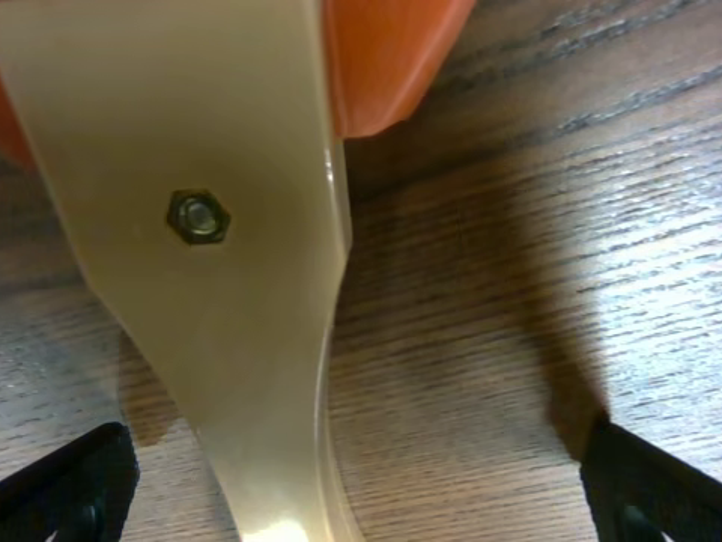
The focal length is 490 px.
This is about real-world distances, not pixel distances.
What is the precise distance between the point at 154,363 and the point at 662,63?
0.263 feet

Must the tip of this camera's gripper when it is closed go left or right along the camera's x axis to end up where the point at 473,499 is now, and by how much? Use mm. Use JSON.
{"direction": "right", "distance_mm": 26}

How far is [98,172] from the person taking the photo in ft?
0.180

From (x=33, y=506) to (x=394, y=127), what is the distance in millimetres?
73

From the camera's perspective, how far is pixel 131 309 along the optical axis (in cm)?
6.4

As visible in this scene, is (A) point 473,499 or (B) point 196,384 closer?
(B) point 196,384

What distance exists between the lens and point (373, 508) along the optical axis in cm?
10.8

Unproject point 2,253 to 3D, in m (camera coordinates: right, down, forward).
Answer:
(-0.060, -0.003, 0.080)

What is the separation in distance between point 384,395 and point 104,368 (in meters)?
0.053

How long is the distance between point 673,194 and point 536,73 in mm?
29

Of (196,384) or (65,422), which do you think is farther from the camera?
(65,422)

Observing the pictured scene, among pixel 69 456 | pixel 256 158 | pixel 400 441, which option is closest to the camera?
pixel 256 158

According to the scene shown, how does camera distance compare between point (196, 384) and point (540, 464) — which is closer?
point (196, 384)

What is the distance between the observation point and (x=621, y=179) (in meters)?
0.072

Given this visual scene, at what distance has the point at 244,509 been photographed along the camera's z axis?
84mm

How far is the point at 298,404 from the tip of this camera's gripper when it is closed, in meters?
0.028

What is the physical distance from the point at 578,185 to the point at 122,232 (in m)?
0.063

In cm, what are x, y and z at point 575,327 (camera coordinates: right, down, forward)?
(3.7, 1.0, 8.4)

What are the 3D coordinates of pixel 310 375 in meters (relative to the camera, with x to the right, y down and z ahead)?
(-0.007, 0.015, 0.070)

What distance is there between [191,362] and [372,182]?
1.44 inches

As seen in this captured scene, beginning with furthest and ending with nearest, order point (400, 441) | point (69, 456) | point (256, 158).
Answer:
point (400, 441), point (69, 456), point (256, 158)

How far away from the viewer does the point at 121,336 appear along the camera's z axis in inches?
3.45

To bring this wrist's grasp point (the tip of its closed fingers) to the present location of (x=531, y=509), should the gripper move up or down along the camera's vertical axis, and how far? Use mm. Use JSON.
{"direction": "down", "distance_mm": 18}

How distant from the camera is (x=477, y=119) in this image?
0.068m

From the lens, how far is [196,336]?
0.216 ft

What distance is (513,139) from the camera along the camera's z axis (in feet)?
0.228

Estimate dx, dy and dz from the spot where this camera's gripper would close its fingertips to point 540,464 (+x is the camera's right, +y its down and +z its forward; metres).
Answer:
(0.038, 0.005, 0.006)
